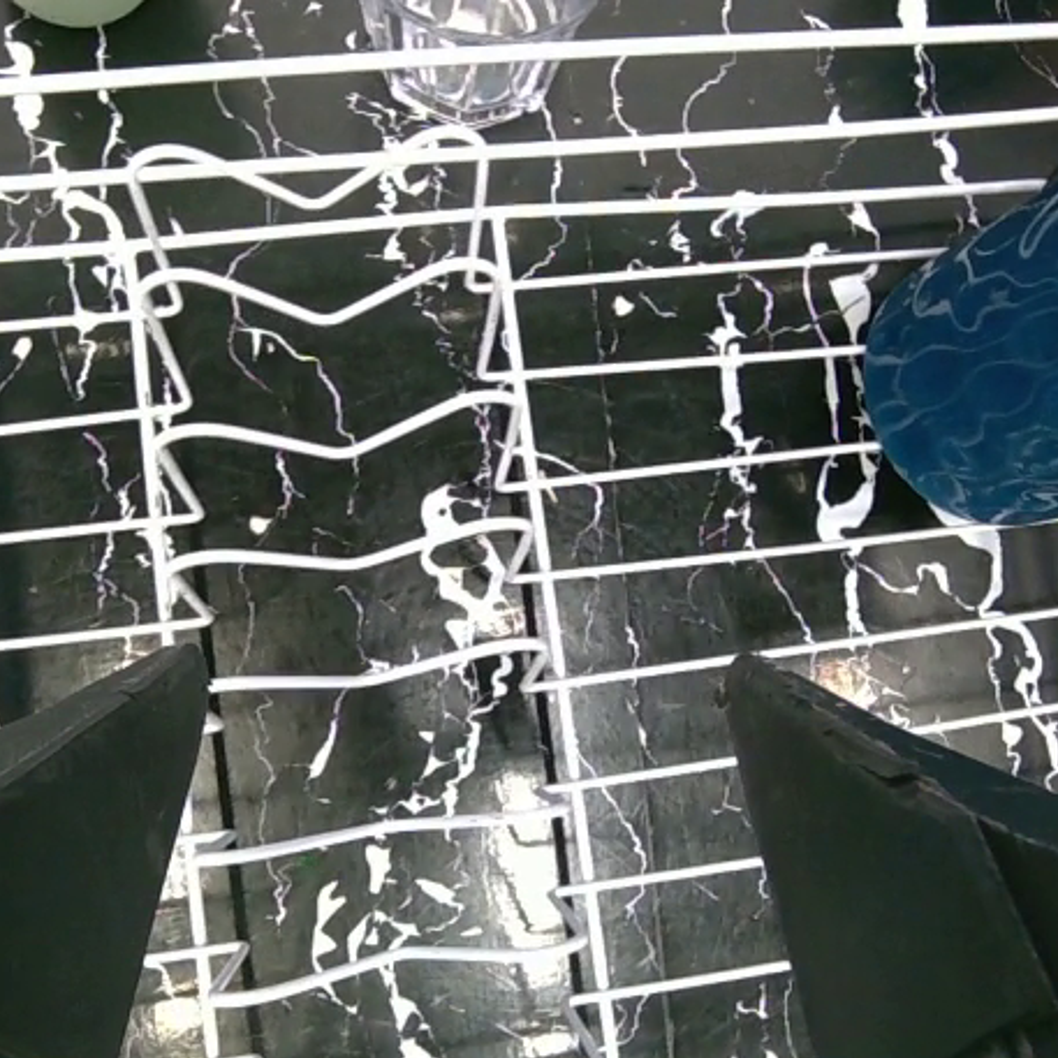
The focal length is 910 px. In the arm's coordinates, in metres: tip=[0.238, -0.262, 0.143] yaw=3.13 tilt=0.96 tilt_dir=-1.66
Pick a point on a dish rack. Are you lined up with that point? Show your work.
Dish rack: pixel (123, 241)
Going straight down, the gripper lands at: (424, 664)
Offset right in the image: about -0.094 m
Offset up in the image: about 0.127 m
Image right, in the arm's axes = (cos(yaw), sin(yaw)) = (cos(3.13), sin(3.13)) = (-1.000, 0.012)
Image up, in the arm's axes = (-sin(yaw), cos(yaw)) = (-0.012, -1.000)
Move = offset right * image right + offset up * image up = -0.094 * (-1.000, 0.012) + 0.127 * (-0.012, -1.000) = (0.092, -0.128) m
New position = tip + move = (0.238, -0.262) + (0.092, -0.128) = (0.330, -0.390) m
Distance to move = sqrt(0.092^2 + (-0.128)^2) = 0.158 m
Lined up (within 0.02 m)? 0.158 >= 0.02, so no
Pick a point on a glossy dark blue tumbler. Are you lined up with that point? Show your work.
Glossy dark blue tumbler: pixel (1040, 369)
Going straight down, the gripper lands at: (424, 664)
Offset right in the image: about 0.140 m
Offset up in the image: about 0.073 m
Image right, in the arm's axes = (cos(yaw), sin(yaw)) = (cos(3.13), sin(3.13)) = (-1.000, 0.012)
Image up, in the arm's axes = (-sin(yaw), cos(yaw)) = (-0.012, -1.000)
Move = offset right * image right + offset up * image up = 0.140 * (-1.000, 0.012) + 0.073 * (-0.012, -1.000) = (-0.141, -0.071) m
New position = tip + move = (0.238, -0.262) + (-0.141, -0.071) = (0.097, -0.333) m
Distance to move = sqrt((-0.141)^2 + (-0.071)^2) = 0.158 m
Lined up (within 0.02 m)? 0.158 >= 0.02, so no
